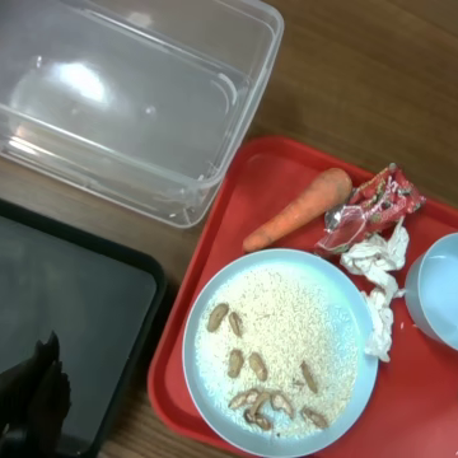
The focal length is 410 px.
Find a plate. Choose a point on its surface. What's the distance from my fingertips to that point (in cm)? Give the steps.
Where the fingertips would meet: at (260, 376), depth ≈ 9.5 cm
Plate: at (284, 261), depth ≈ 40.4 cm
Forward = object depth − fingertip depth = 40.4 − 9.5 = 30.9 cm
Right of the fingertips ≈ 2.0 cm
Down from the fingertips ≈ -0.3 cm
Straight-line distance = √(forward² + right² + down²) = √(30.9² + 2.0² + (-0.3)²) = 31.0 cm
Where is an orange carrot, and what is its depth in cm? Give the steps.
Pixel: (327, 192)
Opposite edges: (247, 237), (349, 178)
Size in pixels = √((349 − 247)² + (237 − 178)²) = 118 px
Physical size ≈ 11.9 cm
Depth = focal length × physical size ÷ size in pixels = 410 × 11.9 ÷ 118 = 41.3 cm
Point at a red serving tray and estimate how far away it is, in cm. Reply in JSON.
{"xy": [409, 425], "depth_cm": 40.4}
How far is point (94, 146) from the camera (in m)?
0.318
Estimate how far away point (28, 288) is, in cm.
36.3
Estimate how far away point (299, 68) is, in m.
0.483
